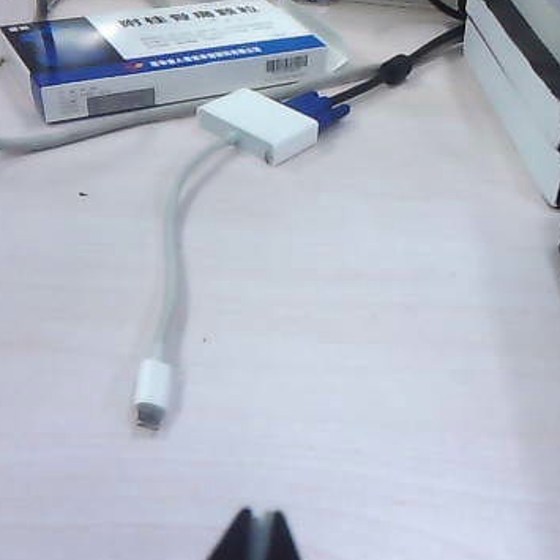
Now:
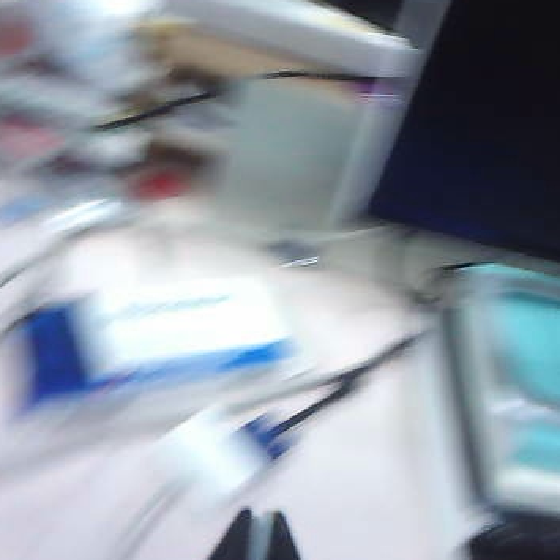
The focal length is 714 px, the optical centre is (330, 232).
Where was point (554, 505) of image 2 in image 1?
out of view
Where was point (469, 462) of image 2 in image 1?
[543, 76]
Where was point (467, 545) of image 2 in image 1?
[558, 139]
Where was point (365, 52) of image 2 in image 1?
out of view
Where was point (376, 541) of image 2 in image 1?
[453, 177]
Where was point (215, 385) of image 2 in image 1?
[245, 75]
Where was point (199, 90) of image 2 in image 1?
out of view
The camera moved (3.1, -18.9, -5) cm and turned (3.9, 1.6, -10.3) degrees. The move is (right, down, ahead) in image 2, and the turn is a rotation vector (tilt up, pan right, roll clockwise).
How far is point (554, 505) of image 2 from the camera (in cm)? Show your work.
Match in image 1: out of view, so can't triangulate
Estimated depth ≈ 44.7 cm
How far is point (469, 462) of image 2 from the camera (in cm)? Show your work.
Match in image 1: (543, 76)
Lens distortion: small
Corrected for the turn = (543, 76) rotated by (-3.9, -1.6, 10.3) degrees = (539, 165)
Disparity in y = 165 − 462 = -297 px
Pixels from centre = 165 − 232 = -67 px
Depth = (focal length × move down − pixels from centre × move ahead) ÷ disparity = (714 × (-18.9) − (-67) × (-5)) ÷ (-297) = (-13494.6 − 335) ÷ (-297) = -13829.6 ÷ (-297) = 46.6 cm
